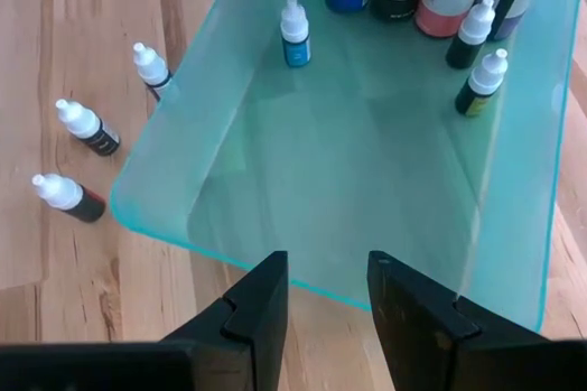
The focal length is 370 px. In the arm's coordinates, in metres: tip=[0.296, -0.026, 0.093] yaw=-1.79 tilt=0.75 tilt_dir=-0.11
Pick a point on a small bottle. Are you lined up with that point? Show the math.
Small bottle: pixel (87, 128)
Going straight down, the gripper lands at: (334, 306)
Gap right in the picture ~ -0.145 m
Gap up in the picture ~ 0.101 m
Picture right, in the arm's axes = (cos(yaw), sin(yaw)) = (cos(-1.79), sin(-1.79)) = (-0.217, -0.976)
Picture up, in the arm's axes = (-sin(yaw), cos(yaw)) = (0.976, -0.217)
Move = gap right * picture right + gap up * picture up = -0.145 * (-0.217, -0.976) + 0.101 * (0.976, -0.217) = (0.130, 0.120) m
Goal = tip + move = (0.296, -0.026) + (0.130, 0.120) = (0.426, 0.094) m
Length of the move = sqrt(0.130**2 + 0.120**2) = 0.177 m
Lined up (within 0.02 m)? 0.177 >= 0.02, so no
